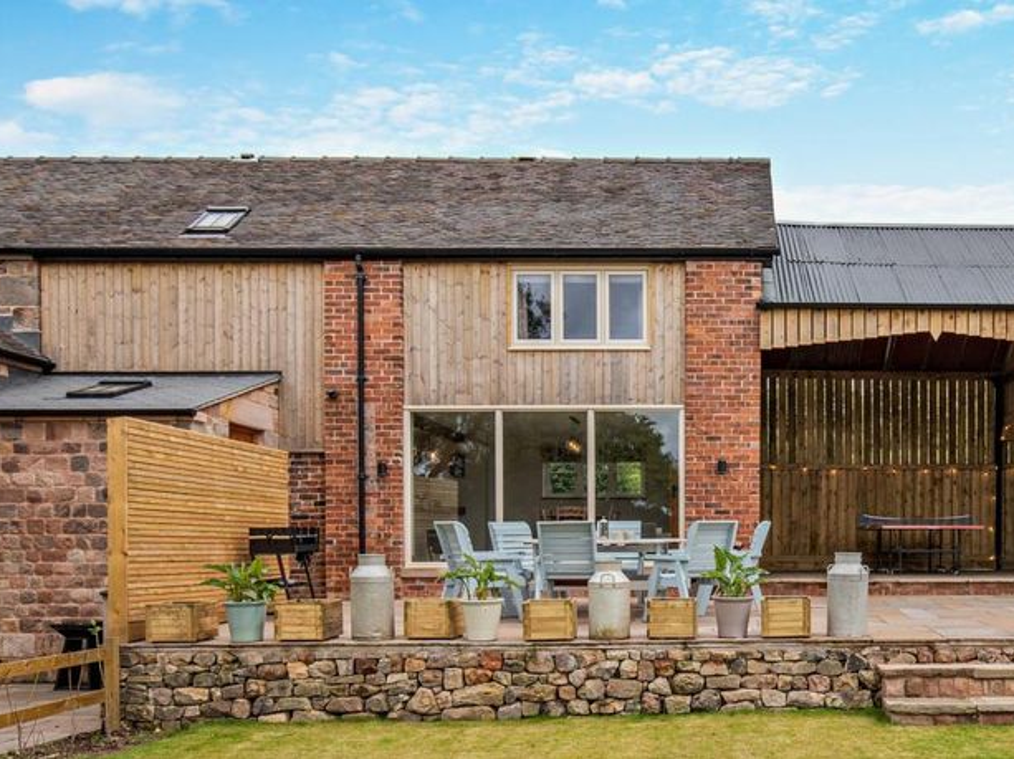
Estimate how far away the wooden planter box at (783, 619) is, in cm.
780.1
